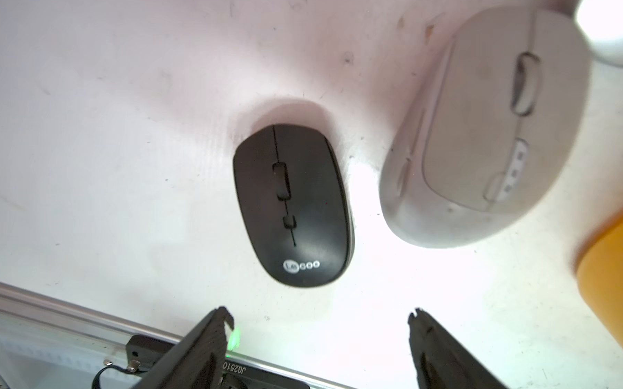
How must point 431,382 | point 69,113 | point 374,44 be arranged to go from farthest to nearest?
point 69,113, point 374,44, point 431,382

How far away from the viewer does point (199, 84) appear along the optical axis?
0.116 m

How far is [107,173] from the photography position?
15.0 cm

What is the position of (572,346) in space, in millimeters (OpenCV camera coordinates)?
(214, 117, 184)

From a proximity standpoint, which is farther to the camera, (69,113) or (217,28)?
(69,113)

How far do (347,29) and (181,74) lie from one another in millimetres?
82

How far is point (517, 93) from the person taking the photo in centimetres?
7.7

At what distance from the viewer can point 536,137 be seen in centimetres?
8.0

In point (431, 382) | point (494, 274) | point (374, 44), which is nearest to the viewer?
point (431, 382)

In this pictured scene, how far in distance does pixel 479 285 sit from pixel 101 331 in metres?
0.358

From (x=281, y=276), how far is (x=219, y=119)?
89mm

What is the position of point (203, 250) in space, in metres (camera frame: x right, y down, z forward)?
(-0.080, 0.039, 0.174)

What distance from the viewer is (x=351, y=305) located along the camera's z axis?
18.7 cm

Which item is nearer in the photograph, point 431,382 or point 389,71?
point 431,382

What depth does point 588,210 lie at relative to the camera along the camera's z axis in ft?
0.413

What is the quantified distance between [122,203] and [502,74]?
215 mm

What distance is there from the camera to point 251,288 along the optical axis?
0.190 metres

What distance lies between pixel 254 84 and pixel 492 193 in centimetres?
11.2

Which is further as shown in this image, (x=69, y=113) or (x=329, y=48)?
(x=69, y=113)

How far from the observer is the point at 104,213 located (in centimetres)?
16.7

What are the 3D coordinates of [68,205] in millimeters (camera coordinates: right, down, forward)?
(-170, 8, 167)

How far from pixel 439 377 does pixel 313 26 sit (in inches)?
5.18

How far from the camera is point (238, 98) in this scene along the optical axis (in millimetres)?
118
